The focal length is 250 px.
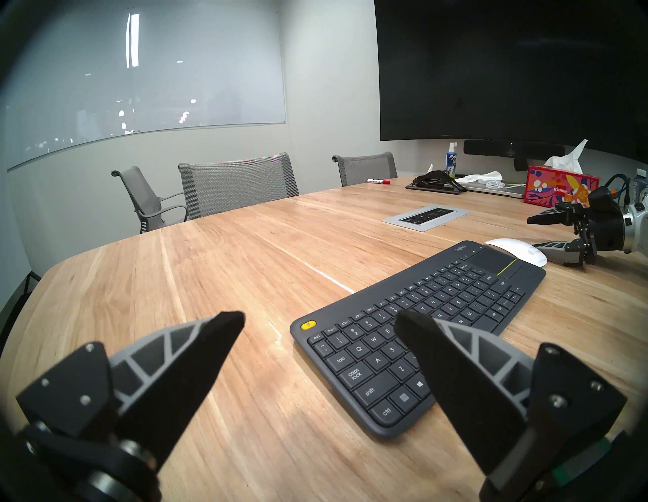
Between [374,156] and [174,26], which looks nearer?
[374,156]

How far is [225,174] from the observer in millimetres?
922

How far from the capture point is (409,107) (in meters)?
1.347

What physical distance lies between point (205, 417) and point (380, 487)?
13.6 cm

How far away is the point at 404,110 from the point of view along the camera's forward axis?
1382mm

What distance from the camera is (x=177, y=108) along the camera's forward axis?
6.638ft

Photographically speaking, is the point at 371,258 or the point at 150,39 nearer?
the point at 371,258

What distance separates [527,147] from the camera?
931 millimetres

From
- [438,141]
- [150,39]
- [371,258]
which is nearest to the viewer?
[371,258]

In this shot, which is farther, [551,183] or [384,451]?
[551,183]

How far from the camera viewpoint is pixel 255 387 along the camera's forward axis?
199 millimetres

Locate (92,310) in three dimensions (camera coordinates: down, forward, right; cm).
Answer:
(9.1, 30.6, -34.5)

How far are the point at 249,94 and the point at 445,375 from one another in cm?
290.4

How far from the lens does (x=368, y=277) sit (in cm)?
35.9

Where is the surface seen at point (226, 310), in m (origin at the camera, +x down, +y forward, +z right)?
(0.077, 0.303, -0.123)

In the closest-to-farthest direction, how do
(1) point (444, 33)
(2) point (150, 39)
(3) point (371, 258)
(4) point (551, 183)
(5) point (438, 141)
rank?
(3) point (371, 258), (4) point (551, 183), (1) point (444, 33), (5) point (438, 141), (2) point (150, 39)

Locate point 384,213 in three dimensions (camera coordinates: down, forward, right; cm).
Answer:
(-10.2, 68.1, 17.1)

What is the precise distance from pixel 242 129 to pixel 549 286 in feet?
8.954

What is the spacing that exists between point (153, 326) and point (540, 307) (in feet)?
1.549

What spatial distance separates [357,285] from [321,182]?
89.24 inches

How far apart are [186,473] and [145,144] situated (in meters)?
2.612

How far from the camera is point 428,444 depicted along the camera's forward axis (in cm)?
14.5

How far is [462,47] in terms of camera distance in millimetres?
996
